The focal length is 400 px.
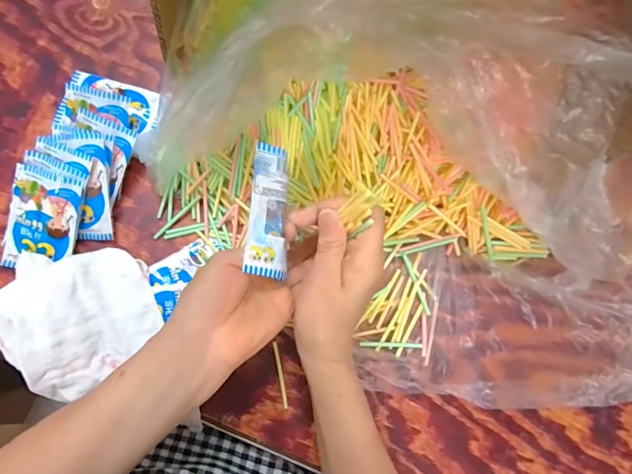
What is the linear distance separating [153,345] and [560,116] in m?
0.34

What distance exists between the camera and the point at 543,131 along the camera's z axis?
335mm

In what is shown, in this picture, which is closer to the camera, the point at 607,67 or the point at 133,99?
the point at 607,67

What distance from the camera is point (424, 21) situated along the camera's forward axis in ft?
1.02

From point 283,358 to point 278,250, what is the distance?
13.2cm

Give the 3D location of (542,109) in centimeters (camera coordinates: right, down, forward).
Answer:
(16.7, -9.6, 32.9)

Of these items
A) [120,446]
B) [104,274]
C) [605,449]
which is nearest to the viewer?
[120,446]

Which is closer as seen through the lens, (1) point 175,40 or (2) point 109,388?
(2) point 109,388

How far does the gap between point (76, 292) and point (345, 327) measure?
0.818ft

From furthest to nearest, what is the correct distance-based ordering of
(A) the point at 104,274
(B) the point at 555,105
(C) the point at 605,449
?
(C) the point at 605,449
(A) the point at 104,274
(B) the point at 555,105

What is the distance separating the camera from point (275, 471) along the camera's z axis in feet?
1.24

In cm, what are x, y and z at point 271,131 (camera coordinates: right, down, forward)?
(-4.7, -10.7, 40.4)

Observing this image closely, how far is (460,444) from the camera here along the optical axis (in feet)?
1.31

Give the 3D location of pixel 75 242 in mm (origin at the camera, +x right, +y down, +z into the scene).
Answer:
(-240, 6, 371)

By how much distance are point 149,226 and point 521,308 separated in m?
0.36

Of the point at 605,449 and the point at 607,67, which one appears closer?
the point at 607,67

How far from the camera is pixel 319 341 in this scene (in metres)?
0.29

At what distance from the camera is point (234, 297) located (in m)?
0.29

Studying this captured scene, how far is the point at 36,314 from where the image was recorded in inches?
12.97

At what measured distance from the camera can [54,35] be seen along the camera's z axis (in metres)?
0.42

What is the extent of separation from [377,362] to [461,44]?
0.28 metres

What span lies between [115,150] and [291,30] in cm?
20.1

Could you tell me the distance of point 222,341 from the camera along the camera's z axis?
0.889ft
